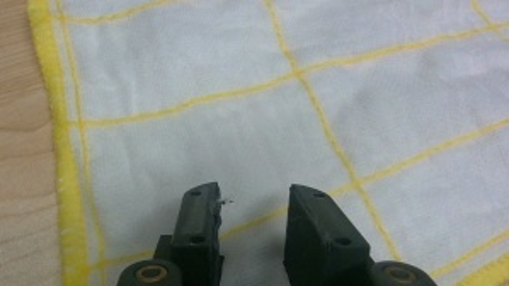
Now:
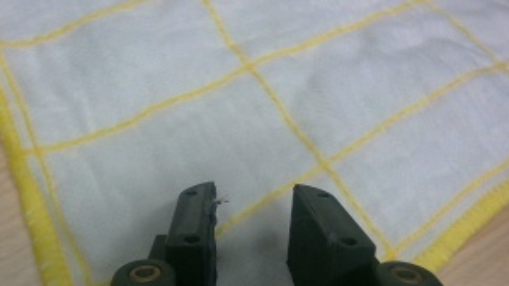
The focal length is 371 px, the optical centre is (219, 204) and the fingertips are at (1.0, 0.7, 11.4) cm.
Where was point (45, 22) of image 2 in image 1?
[112, 4]
